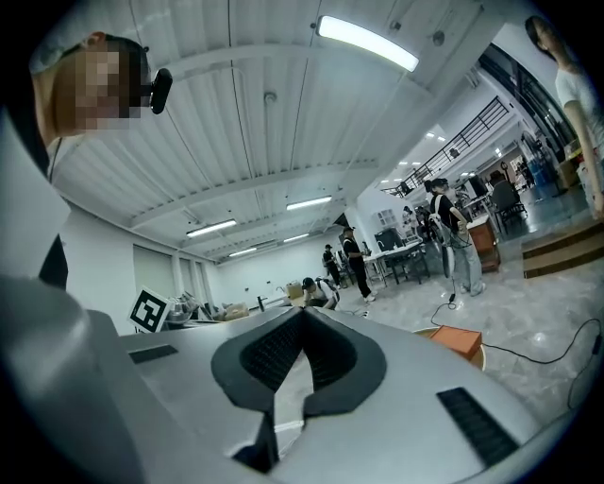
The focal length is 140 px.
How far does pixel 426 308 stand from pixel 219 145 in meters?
3.544

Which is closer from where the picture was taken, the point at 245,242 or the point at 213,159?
the point at 213,159

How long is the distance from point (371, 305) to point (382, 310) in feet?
1.265

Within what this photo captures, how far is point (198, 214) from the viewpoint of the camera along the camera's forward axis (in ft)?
9.138

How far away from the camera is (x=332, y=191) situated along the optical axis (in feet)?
12.790

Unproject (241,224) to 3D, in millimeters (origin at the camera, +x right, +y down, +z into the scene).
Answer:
(-1815, -316, 4010)

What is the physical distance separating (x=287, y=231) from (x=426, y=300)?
401.2 cm

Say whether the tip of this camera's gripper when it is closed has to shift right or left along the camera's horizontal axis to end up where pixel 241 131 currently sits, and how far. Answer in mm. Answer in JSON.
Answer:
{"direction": "left", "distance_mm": 785}

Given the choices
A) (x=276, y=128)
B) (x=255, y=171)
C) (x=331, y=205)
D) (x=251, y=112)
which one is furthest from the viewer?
(x=331, y=205)

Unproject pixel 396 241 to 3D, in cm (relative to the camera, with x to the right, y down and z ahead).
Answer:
(252.6, 17.0, 343.1)

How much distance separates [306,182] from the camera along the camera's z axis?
3.150 m

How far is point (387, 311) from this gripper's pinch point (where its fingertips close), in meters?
2.553

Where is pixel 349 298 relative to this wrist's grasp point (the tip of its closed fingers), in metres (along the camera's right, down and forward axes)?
(1.222, 1.579, 3.319)

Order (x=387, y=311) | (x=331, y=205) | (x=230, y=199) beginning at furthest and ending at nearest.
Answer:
(x=331, y=205), (x=230, y=199), (x=387, y=311)

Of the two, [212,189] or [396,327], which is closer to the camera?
[396,327]

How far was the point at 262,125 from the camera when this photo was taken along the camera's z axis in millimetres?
1537

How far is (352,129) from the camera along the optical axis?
6.525 feet

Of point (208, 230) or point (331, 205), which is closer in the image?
point (208, 230)

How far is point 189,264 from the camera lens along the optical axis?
4.228 metres

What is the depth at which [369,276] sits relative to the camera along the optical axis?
3813 mm

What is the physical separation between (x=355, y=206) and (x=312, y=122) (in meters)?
3.090

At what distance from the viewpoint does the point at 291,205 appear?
131.58 inches

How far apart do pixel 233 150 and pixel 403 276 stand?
4.443 metres

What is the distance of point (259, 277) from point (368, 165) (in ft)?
14.586

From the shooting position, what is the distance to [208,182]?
2.105 metres

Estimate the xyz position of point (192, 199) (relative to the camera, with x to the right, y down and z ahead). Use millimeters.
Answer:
(-1945, -625, 2132)

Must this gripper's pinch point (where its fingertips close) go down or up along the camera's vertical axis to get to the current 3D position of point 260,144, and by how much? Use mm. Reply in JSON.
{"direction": "up", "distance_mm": 1360}
